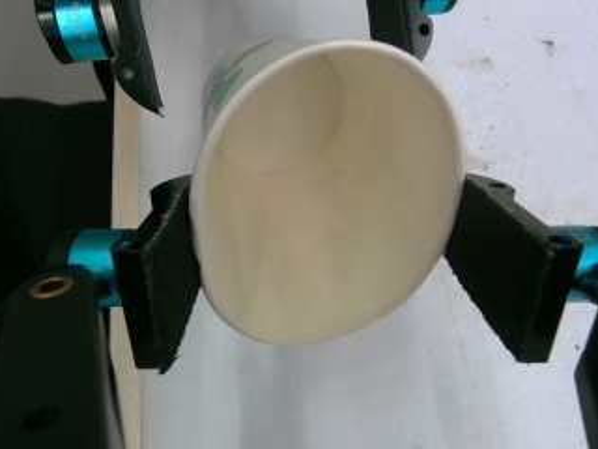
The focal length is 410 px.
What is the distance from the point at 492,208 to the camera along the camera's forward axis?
3.43 inches

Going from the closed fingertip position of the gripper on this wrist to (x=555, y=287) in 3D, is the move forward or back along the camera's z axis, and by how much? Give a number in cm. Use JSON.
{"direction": "back", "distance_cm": 3.8}

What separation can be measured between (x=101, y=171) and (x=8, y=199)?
0.214ft

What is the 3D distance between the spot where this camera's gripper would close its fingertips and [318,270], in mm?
8

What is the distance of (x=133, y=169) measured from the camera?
20.5 centimetres

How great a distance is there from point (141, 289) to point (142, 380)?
11.8cm

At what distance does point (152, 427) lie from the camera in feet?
0.534

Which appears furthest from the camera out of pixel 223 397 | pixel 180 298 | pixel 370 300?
pixel 223 397

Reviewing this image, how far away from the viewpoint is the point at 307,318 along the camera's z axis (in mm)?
103

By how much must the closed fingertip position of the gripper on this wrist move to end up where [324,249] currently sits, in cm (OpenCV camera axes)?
(0.0, 0.1, 1.0)

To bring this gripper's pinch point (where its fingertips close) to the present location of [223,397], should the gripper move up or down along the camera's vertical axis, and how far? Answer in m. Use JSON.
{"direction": "down", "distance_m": 0.066}

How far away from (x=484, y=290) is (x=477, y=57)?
216 millimetres

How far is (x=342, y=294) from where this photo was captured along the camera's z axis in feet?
0.364

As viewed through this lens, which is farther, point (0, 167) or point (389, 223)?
point (0, 167)

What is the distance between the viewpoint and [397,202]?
0.116m

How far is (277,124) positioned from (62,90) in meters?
1.036

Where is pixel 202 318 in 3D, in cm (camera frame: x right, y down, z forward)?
(-4.3, 4.2, 18.0)

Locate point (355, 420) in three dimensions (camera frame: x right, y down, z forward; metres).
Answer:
(0.024, 0.082, 0.171)

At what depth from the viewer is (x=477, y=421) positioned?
0.574 ft

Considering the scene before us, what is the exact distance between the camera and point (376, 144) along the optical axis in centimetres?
12.2

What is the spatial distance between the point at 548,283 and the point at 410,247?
0.040 m

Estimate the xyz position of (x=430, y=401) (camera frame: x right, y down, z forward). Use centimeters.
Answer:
(5.7, 7.7, 17.6)

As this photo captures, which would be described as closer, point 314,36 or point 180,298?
point 180,298

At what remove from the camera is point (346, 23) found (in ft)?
0.839

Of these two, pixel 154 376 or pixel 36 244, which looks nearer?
pixel 154 376

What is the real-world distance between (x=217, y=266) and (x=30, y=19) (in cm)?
128.2

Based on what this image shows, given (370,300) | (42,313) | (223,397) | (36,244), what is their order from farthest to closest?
(36,244)
(223,397)
(370,300)
(42,313)
